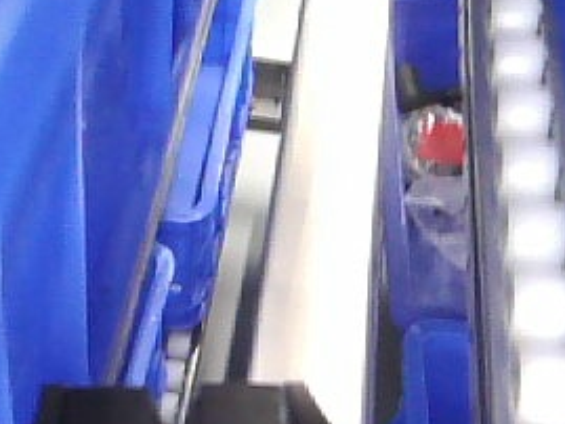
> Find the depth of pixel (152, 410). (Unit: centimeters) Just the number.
10.8
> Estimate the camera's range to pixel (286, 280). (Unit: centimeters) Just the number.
36.7
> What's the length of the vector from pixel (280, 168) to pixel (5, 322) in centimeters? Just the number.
22.2
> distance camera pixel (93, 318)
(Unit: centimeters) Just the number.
33.6
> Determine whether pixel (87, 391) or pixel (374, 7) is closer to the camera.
pixel (87, 391)
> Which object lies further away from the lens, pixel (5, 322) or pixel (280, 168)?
pixel (280, 168)
